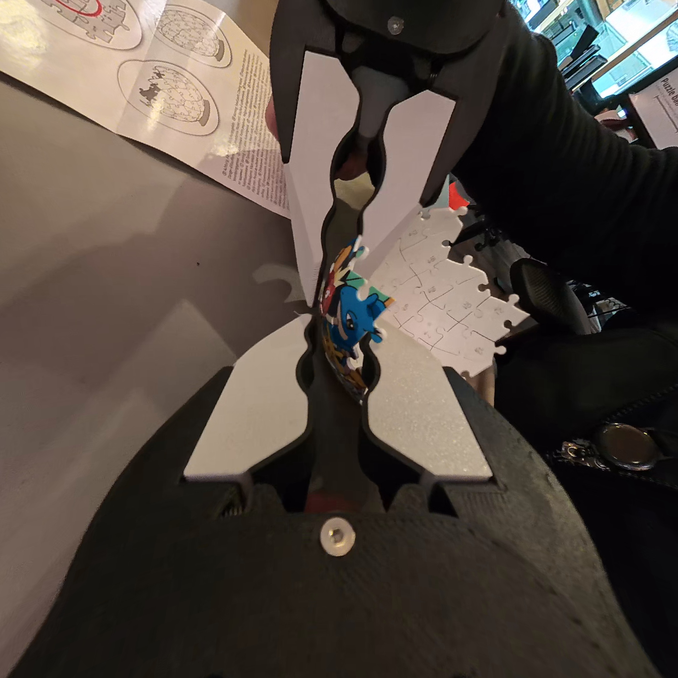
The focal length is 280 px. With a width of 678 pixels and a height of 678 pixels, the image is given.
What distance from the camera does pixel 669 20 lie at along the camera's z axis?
320.9cm

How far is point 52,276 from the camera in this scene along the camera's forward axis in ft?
0.359

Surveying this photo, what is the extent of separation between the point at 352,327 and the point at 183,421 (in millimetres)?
65

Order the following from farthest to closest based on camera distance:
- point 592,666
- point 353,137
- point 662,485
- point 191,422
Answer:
1. point 662,485
2. point 353,137
3. point 191,422
4. point 592,666

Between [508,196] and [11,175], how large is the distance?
0.356 m

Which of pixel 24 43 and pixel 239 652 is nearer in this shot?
pixel 239 652

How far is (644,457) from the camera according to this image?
0.182 meters

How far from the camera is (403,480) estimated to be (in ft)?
0.217

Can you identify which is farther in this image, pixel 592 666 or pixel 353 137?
pixel 353 137

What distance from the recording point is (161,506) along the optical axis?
5.7cm

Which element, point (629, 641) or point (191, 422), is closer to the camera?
point (629, 641)

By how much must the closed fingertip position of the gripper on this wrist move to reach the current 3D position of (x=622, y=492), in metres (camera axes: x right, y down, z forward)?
(0.183, 0.109, 0.041)

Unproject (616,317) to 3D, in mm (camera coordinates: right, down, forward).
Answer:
(313, -24, 321)

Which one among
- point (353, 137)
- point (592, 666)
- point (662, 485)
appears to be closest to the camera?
point (592, 666)

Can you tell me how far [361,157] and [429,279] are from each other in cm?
8.9

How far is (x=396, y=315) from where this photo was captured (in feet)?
0.672

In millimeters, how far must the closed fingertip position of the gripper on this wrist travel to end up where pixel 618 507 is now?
218

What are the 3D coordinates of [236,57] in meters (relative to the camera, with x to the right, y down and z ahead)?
(-0.075, -0.206, 0.208)

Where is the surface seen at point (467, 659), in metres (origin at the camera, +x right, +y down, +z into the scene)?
(0.017, 0.042, 0.037)

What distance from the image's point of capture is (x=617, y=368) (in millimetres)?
234

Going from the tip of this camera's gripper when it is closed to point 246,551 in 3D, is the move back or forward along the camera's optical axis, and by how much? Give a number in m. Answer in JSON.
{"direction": "back", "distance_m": 0.096}

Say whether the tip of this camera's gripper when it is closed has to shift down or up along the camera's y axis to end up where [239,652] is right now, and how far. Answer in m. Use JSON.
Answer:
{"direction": "down", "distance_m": 0.052}

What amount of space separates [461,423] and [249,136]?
0.732ft

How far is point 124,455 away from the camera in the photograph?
10.7cm

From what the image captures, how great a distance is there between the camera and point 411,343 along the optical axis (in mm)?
104

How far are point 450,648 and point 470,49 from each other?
17.6 centimetres

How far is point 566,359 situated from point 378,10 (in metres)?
0.293
